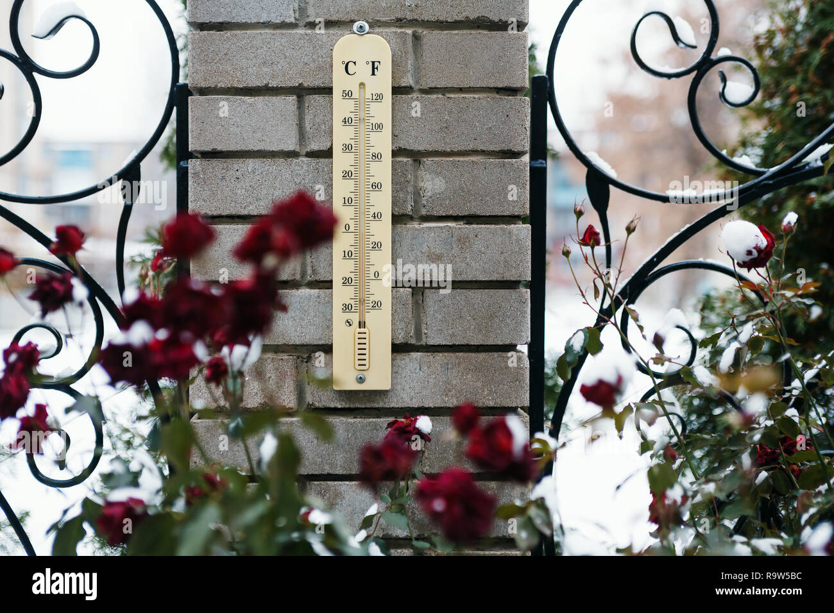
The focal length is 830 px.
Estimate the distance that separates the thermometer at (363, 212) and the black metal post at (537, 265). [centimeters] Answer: Straight line: 23.4 cm.
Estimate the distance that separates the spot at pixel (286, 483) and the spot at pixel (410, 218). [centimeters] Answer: Straight line: 42.8 cm.
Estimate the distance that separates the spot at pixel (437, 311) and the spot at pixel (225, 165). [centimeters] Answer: Straight line: 28.2 cm.
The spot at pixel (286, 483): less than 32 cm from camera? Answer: No.
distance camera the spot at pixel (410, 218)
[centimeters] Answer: Its depth is about 91.9 cm.
